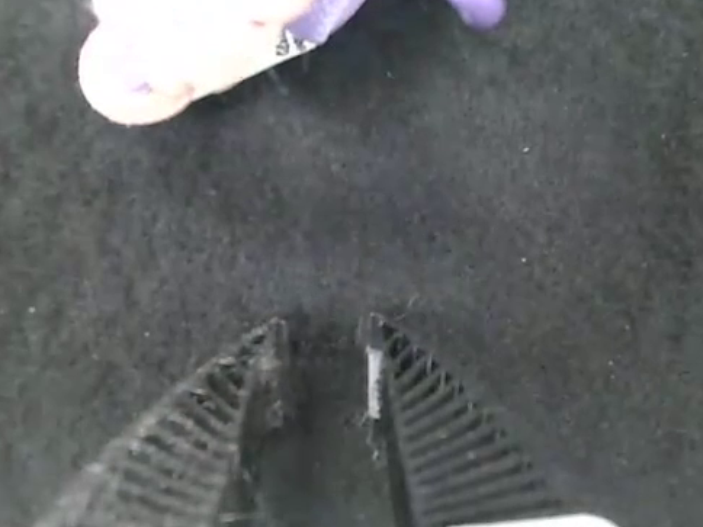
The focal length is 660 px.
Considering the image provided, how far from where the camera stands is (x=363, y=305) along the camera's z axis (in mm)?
132

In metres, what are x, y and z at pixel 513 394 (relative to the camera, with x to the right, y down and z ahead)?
(0.033, 0.027, 0.136)

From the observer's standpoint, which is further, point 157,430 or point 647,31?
point 647,31

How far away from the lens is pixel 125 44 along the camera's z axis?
9.7 centimetres

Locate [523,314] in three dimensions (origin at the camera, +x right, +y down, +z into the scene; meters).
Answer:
(0.036, 0.011, 0.137)

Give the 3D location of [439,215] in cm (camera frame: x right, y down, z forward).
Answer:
(1.8, -1.0, 13.5)

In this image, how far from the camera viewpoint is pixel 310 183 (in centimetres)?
13.1

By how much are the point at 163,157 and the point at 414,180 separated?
1.96 inches

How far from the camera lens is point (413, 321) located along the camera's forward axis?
5.27 inches

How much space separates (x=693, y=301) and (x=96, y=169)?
12.6 cm

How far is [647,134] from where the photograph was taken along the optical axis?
14.1cm

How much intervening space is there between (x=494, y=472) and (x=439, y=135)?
0.233 feet

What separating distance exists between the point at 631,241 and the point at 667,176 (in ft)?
0.054

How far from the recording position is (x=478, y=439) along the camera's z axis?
0.095 metres

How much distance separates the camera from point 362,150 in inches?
5.22

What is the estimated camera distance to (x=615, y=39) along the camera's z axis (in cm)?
14.0

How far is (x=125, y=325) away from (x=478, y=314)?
7.0 centimetres

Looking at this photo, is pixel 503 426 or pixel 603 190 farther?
pixel 603 190

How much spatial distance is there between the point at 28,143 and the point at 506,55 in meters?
0.096

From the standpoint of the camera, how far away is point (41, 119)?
4.80 inches

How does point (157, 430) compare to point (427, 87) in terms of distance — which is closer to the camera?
point (157, 430)
